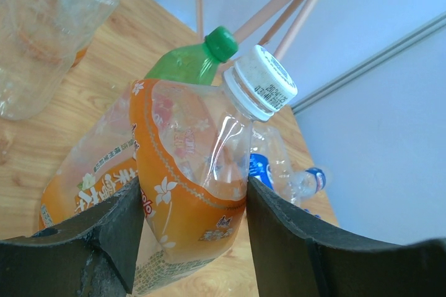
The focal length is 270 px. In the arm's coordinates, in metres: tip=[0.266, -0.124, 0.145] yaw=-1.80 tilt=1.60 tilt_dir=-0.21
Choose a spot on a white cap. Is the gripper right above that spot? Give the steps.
White cap: at (260, 80)
Spot straight below the gripper: (196, 182)
Gap right in the picture ~ -0.024 m (as if seen from straight overhead; perspective puts the point's pixel right of the landing spot)
Gap up in the picture ~ 0.005 m
Picture right, in the arm's axes = (cos(yaw), sin(yaw)) = (cos(-1.80), sin(-1.80)) = (-0.227, -0.974)
Picture up, in the arm's axes = (-sin(yaw), cos(yaw)) = (0.974, -0.227)
Move = gap right * picture right + gap up * picture up = -0.024 * (-0.227, -0.974) + 0.005 * (0.974, -0.227) = (0.010, 0.022) m
Goal = tip + move = (0.266, -0.124) + (0.010, 0.022) = (0.276, -0.102) m
Length of the move = sqrt(0.010**2 + 0.022**2) = 0.024 m
Lined up (within 0.02 m)? 0.024 >= 0.02, so no
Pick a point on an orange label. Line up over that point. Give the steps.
Orange label: at (192, 220)
Spot straight below the gripper: (196, 182)
Gap right in the picture ~ -0.011 m
Gap up in the picture ~ -0.030 m
Picture right, in the arm's axes = (cos(yaw), sin(yaw)) = (cos(-1.80), sin(-1.80)) = (-0.227, -0.974)
Picture up, in the arm's axes = (-sin(yaw), cos(yaw)) = (0.974, -0.227)
Move = gap right * picture right + gap up * picture up = -0.011 * (-0.227, -0.974) + (-0.030) * (0.974, -0.227) = (-0.027, 0.018) m
Goal = tip + move = (0.266, -0.124) + (-0.027, 0.018) = (0.239, -0.106) m
Length of the move = sqrt((-0.027)**2 + 0.018**2) = 0.032 m
Lined up to begin with (within 0.02 m)? 0.032 >= 0.02, so no
